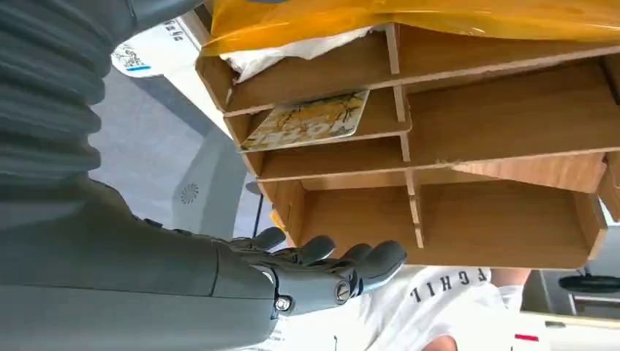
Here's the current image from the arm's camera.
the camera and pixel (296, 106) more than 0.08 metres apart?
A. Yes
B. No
A. Yes

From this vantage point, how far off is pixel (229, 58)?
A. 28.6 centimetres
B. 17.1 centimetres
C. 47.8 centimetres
B. 17.1 centimetres

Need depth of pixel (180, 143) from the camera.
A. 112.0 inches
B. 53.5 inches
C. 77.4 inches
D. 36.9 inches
C. 77.4 inches

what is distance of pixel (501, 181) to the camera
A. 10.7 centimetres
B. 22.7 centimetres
B. 22.7 centimetres

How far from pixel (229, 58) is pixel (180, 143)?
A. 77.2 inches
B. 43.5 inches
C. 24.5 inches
A. 77.2 inches

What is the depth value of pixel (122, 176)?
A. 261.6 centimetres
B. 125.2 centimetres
A. 261.6 centimetres

